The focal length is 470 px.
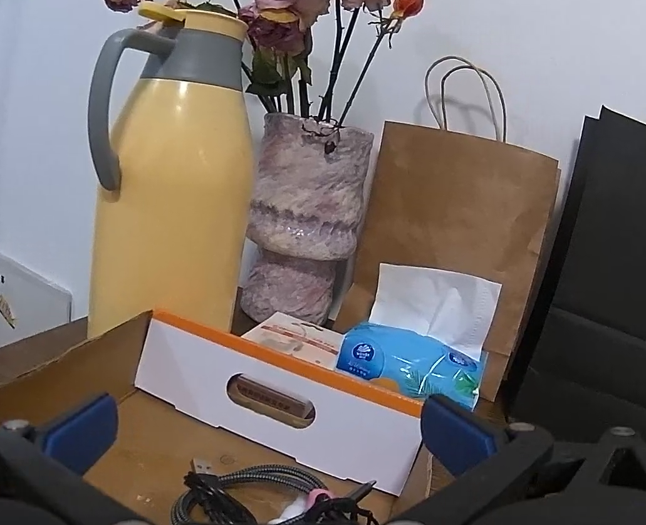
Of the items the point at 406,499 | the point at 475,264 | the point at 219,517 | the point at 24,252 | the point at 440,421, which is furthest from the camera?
the point at 24,252

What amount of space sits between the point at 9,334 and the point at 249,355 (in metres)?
0.959

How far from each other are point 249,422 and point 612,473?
280 millimetres

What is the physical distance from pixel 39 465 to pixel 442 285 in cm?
41.6

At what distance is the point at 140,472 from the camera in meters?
0.262

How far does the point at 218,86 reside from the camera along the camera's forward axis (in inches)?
13.89

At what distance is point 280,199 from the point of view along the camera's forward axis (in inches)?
19.15

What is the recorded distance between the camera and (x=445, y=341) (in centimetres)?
43.4

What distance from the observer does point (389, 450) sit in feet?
0.971

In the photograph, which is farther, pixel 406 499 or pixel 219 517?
pixel 406 499

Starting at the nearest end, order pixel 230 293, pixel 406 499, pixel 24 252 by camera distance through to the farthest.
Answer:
pixel 406 499, pixel 230 293, pixel 24 252

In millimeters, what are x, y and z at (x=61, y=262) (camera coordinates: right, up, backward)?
(-529, 6, -842)

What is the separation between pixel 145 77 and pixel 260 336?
0.863 feet

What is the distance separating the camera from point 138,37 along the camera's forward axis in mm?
299

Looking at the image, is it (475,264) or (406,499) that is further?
(475,264)

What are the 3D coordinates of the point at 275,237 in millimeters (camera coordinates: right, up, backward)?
(-50, 26, -495)

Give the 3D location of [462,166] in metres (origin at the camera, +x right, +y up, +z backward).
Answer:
(0.151, 0.104, -0.481)

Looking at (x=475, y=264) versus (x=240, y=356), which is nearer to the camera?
(x=240, y=356)

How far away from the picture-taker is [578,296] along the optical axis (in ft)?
1.305

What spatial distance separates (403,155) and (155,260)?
30.2 cm

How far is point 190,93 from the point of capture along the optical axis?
0.340 m

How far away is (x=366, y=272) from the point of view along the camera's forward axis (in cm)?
54.2

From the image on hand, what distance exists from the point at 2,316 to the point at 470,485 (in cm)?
120.8
